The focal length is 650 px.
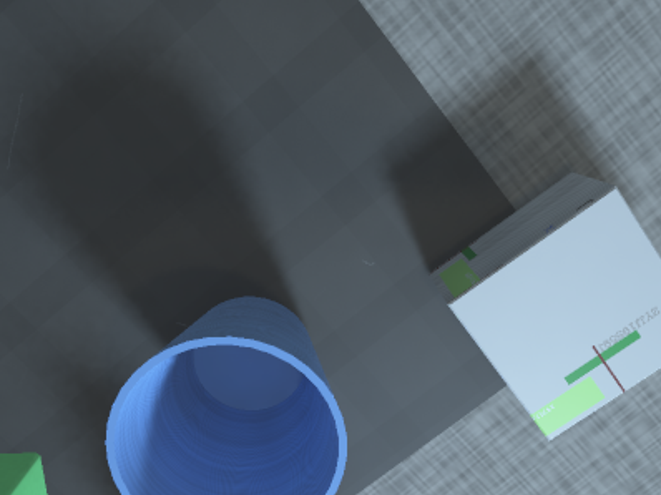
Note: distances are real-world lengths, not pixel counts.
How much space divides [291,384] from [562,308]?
13.3cm

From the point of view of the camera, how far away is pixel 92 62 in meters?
0.29

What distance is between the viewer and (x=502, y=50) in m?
0.29

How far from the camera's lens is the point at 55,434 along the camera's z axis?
32.7 cm

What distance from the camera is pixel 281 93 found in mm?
290

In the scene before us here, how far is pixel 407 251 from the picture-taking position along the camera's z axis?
1.011ft

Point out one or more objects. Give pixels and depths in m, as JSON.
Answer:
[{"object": "cup", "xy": [230, 431], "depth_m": 0.304}, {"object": "box", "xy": [570, 301], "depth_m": 0.265}]

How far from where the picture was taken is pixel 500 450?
33.5 centimetres

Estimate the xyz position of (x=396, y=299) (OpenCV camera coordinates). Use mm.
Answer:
(32, 26, 314)

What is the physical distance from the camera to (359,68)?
0.947 feet

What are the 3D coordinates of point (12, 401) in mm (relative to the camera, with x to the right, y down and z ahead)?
(-158, 77, 322)

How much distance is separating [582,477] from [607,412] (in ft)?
0.13

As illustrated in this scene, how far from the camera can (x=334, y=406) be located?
0.758 feet
